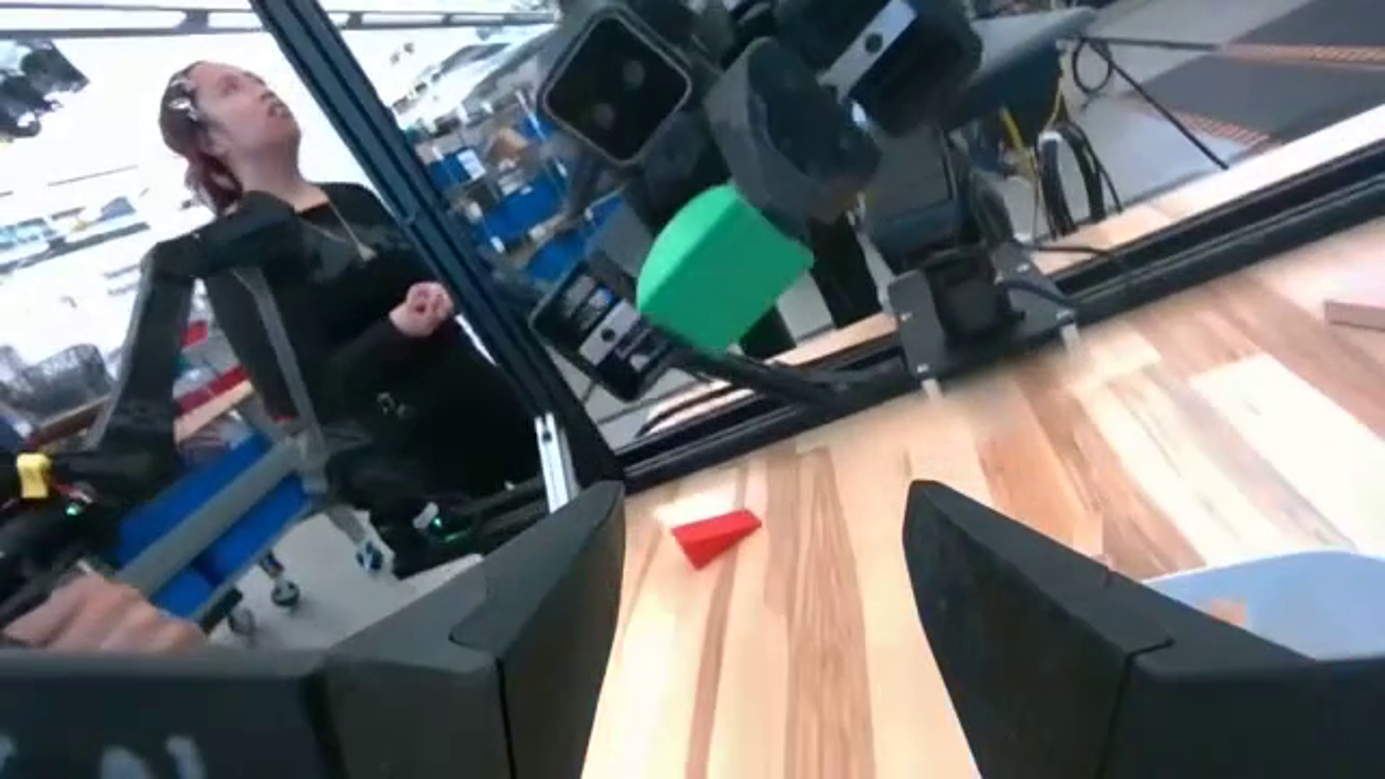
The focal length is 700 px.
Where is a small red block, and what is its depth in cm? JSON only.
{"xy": [704, 537], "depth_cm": 51.3}
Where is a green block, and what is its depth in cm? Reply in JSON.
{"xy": [723, 262], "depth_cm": 18.4}
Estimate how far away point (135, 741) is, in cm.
3.6
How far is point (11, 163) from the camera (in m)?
3.475
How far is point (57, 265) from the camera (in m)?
3.573
